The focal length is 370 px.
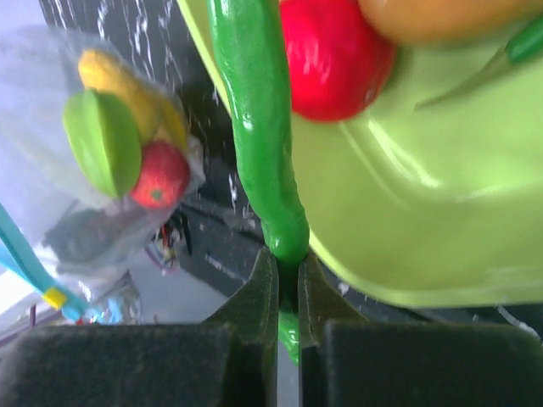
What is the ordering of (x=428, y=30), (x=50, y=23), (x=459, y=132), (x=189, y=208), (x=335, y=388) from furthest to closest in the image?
(x=50, y=23), (x=189, y=208), (x=459, y=132), (x=428, y=30), (x=335, y=388)

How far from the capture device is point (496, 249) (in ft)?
0.526

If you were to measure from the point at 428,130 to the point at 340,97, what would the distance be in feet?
0.215

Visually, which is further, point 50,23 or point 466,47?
point 50,23

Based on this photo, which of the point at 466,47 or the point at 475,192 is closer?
the point at 466,47

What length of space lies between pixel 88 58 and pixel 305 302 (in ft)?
1.295

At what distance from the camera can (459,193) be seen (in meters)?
0.214

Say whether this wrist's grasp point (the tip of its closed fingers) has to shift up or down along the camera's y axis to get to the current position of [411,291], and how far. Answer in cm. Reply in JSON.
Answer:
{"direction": "down", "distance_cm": 2.2}

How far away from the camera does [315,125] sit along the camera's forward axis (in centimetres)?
24.1

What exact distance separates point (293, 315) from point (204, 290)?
1.580ft

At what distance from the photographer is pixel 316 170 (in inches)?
9.12

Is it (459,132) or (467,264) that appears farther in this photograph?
(459,132)

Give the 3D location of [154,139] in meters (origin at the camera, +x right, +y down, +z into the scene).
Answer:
(-0.113, -0.062, 0.367)

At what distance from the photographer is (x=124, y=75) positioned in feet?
1.218

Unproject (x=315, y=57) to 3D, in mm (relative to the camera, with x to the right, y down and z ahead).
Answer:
(22, -72, 180)

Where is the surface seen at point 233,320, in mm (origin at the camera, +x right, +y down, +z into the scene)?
(-8, 25, 80)

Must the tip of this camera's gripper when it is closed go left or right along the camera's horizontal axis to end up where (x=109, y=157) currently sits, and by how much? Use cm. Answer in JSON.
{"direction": "left", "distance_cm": 14.8}

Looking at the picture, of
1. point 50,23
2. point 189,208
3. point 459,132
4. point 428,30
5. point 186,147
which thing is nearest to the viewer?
point 428,30

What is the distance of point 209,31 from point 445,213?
0.181 metres

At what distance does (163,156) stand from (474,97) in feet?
0.912

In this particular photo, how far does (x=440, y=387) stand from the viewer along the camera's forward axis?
0.029 meters

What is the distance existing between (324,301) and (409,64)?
0.575 feet

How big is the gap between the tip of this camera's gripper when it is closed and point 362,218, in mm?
87

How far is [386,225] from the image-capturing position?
21.9 centimetres

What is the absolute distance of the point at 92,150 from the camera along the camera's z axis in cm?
32.9

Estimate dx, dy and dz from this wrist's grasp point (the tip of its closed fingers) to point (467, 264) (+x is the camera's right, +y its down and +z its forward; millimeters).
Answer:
(83, 7, 15)

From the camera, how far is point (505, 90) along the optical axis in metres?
0.178
